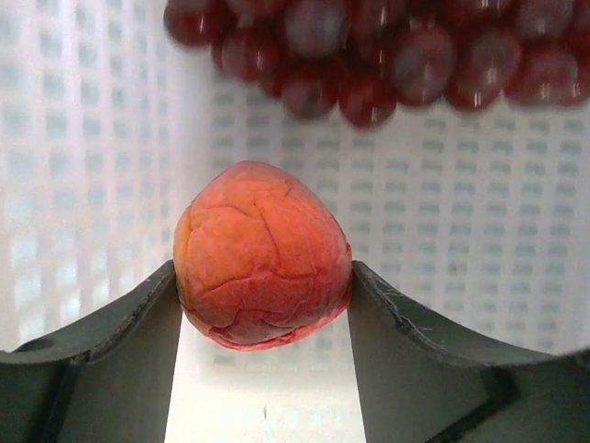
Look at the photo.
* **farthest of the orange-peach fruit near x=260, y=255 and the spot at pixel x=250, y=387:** spot at pixel x=250, y=387
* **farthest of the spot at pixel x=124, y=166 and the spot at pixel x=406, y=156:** spot at pixel x=406, y=156
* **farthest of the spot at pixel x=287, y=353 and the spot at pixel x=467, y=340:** spot at pixel x=287, y=353
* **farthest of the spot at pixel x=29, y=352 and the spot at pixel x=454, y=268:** spot at pixel x=454, y=268
